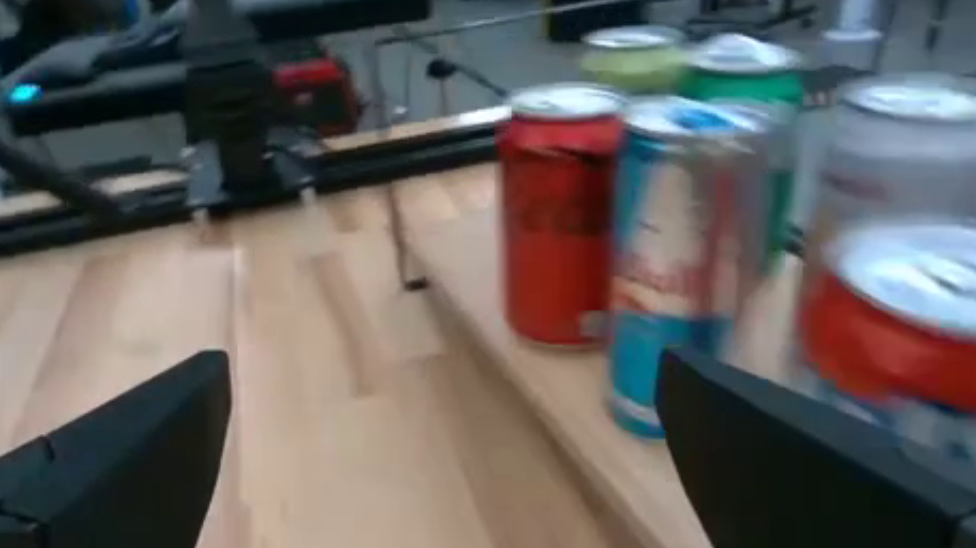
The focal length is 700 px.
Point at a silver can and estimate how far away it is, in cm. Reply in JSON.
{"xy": [932, 146], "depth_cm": 25.9}
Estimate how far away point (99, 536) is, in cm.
6.9
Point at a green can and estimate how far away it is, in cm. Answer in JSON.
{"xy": [741, 69], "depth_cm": 34.0}
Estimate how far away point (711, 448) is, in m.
0.092
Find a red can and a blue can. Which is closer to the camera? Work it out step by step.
Red can: pixel (559, 133), depth ≈ 30.1 cm
Blue can: pixel (694, 165), depth ≈ 23.4 cm
Depths: 23.4 < 30.1
Closer to the camera: blue can
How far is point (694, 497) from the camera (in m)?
0.097
